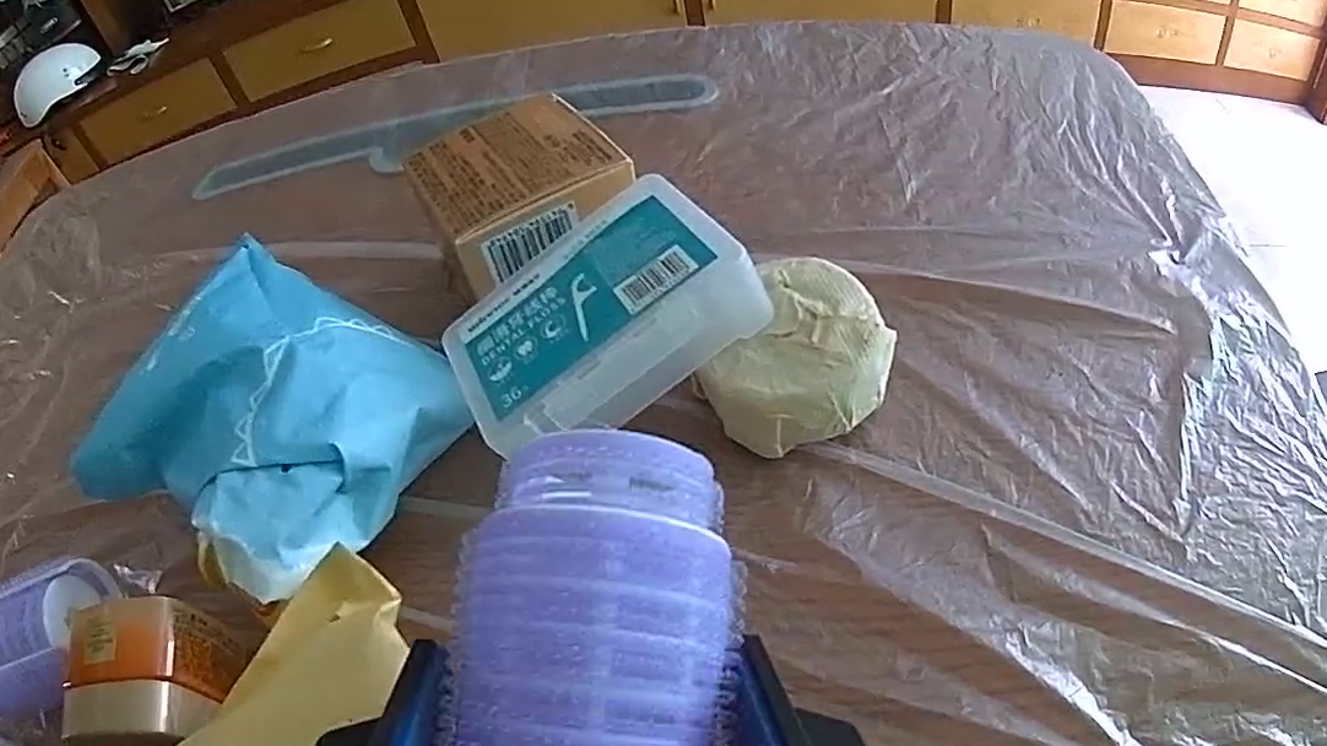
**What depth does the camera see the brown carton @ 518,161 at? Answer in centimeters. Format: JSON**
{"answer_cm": 21.1}

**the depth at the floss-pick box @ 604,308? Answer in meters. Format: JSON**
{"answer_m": 0.186}

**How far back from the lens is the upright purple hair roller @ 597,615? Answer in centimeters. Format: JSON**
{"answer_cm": 9.8}

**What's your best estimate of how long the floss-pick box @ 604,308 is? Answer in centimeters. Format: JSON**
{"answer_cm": 8.1}

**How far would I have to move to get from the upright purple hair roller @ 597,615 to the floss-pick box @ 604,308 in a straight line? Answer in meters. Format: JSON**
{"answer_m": 0.108}

